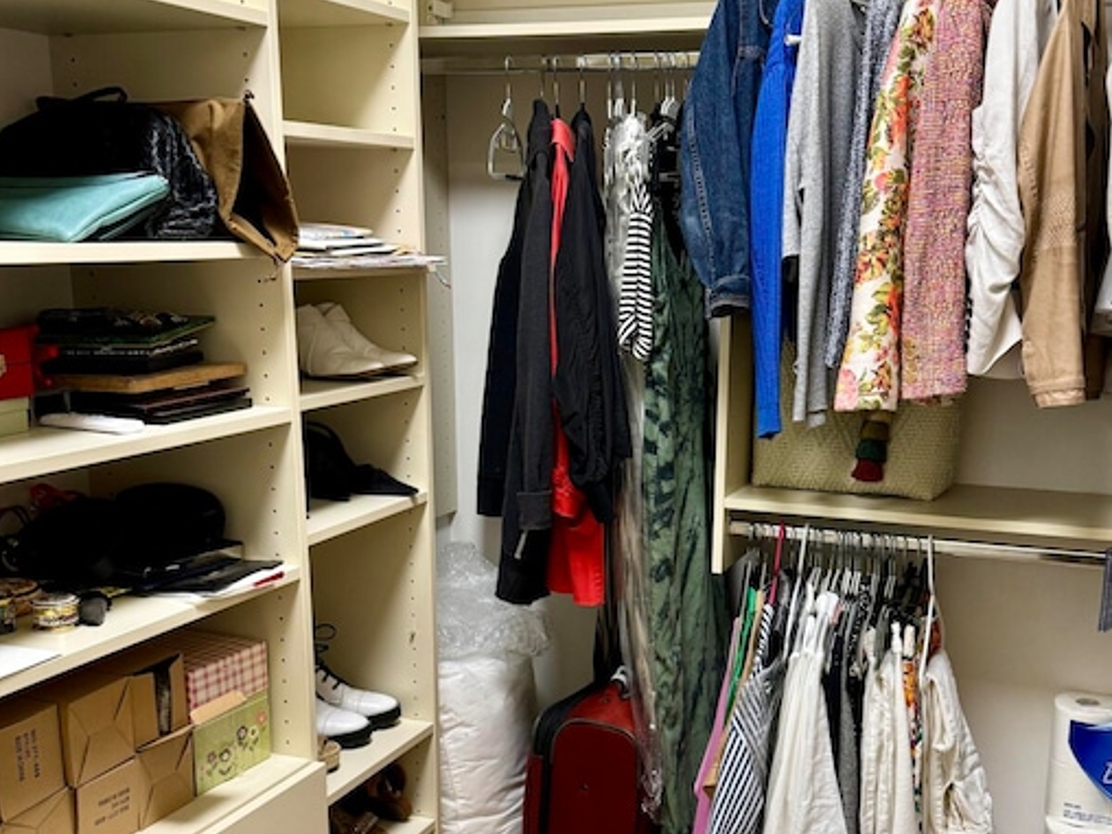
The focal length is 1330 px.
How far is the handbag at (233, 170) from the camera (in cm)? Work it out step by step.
Edge pixels: (198, 99), (290, 260)
Real size ≈ 25.2 cm
Apparent size = sqrt((290 - 198)^2 + (260 - 99)^2) = 185 px
Depth = focal length * real size / apparent size = 1330 * 25.2 / 185 = 181.2 cm
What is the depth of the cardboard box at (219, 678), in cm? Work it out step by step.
Edge pixels: (198, 634), (198, 723)
Real size ≈ 13.2 cm
Apparent size = 723 - 634 = 89 px
Depth = focal length * real size / apparent size = 1330 * 13.2 / 89 = 197.3 cm
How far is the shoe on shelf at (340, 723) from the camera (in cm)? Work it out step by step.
Edge pixels: (315, 709), (372, 732)
Real size ≈ 11.0 cm
Apparent size = sqrt((372 - 315)^2 + (732 - 709)^2) = 61 px
Depth = focal length * real size / apparent size = 1330 * 11.0 / 61 = 239.8 cm
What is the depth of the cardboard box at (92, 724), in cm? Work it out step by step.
Edge pixels: (97, 677), (97, 777)
Real size ≈ 13.2 cm
Apparent size = 777 - 677 = 100 px
Depth = focal length * real size / apparent size = 1330 * 13.2 / 100 = 175.6 cm
